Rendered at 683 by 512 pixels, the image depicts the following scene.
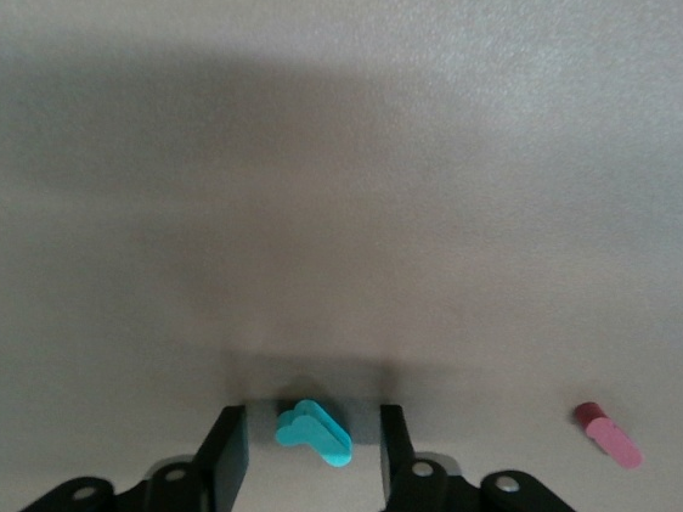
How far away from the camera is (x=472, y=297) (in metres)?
0.144

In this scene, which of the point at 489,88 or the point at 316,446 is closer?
the point at 489,88

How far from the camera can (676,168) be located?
0.131 metres

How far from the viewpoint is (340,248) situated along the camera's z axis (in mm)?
138

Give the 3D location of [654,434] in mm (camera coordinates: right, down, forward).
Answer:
(111, 63, 165)

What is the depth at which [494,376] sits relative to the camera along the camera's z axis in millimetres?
155

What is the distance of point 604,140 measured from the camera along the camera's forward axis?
0.128m

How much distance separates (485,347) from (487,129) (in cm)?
6.8

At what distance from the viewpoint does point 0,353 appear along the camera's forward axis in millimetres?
149

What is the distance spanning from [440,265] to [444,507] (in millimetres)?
65

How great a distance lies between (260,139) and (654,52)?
0.105 metres

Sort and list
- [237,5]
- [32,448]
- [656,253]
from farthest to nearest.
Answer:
[32,448], [656,253], [237,5]

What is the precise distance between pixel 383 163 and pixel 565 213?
55mm

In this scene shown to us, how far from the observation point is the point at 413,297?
144 mm

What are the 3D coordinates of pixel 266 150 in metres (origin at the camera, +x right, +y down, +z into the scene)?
(-0.020, -0.029, 0.127)

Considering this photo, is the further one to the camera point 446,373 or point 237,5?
point 446,373

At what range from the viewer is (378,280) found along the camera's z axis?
142 mm

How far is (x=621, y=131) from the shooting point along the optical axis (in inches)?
4.99

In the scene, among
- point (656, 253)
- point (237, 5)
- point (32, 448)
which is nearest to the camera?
point (237, 5)

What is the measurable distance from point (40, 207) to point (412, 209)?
10.5cm

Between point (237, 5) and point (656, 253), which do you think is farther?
point (656, 253)

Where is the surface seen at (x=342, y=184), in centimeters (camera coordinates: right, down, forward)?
(0.0, -2.0, 13.1)

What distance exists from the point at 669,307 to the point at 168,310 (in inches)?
6.15
